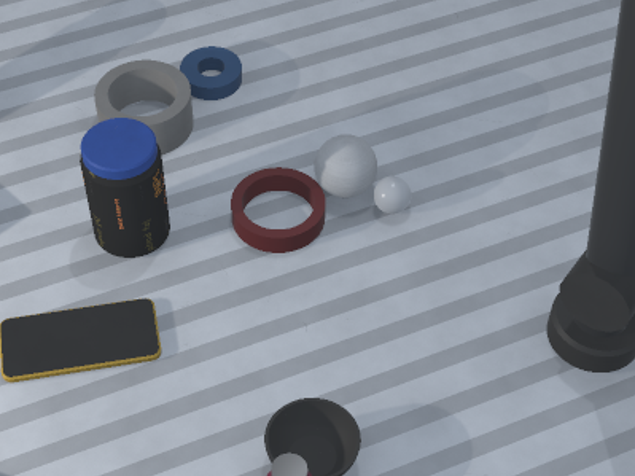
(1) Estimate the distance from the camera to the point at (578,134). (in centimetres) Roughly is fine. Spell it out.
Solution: One hundred thirty-six centimetres
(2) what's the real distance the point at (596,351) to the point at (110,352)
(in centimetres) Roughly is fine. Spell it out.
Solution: Forty-six centimetres
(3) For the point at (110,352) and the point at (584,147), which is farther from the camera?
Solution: The point at (584,147)
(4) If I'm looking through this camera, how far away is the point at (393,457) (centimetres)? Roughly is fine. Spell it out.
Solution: One hundred nine centimetres
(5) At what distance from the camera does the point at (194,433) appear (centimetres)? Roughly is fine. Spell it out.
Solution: One hundred ten centimetres
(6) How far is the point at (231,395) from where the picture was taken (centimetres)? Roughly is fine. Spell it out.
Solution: One hundred thirteen centimetres
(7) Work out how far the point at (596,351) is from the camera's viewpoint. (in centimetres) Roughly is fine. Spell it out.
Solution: One hundred thirteen centimetres
